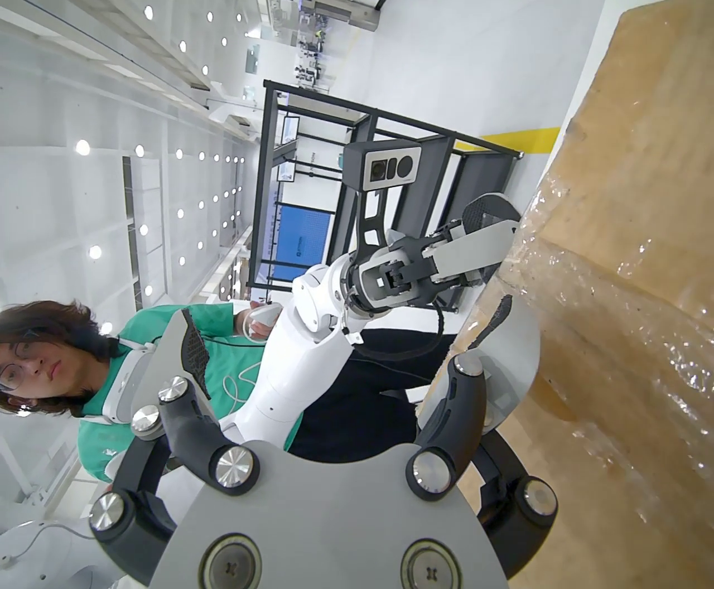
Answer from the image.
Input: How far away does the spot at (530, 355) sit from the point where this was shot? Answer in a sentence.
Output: Measured from the camera, the spot at (530, 355) is 7.8 centimeters away.
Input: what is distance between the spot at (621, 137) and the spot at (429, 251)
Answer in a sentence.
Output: Measured point to point, the spot at (621, 137) and the spot at (429, 251) are 13.1 centimeters apart.
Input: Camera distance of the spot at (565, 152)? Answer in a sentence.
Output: Along the camera's viewing axis, the spot at (565, 152) is 10.7 centimeters out.
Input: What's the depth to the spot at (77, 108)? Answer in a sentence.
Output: The spot at (77, 108) sits 322.7 centimeters from the camera.
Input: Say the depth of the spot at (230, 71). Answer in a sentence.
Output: The scene depth at the spot at (230, 71) is 467.2 centimeters.
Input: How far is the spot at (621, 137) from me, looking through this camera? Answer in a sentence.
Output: The spot at (621, 137) sits 8.4 centimeters from the camera.
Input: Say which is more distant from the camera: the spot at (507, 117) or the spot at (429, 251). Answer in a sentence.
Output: Comparing how far the spot at (507, 117) and the spot at (429, 251) are from the camera, the farther is the spot at (507, 117).
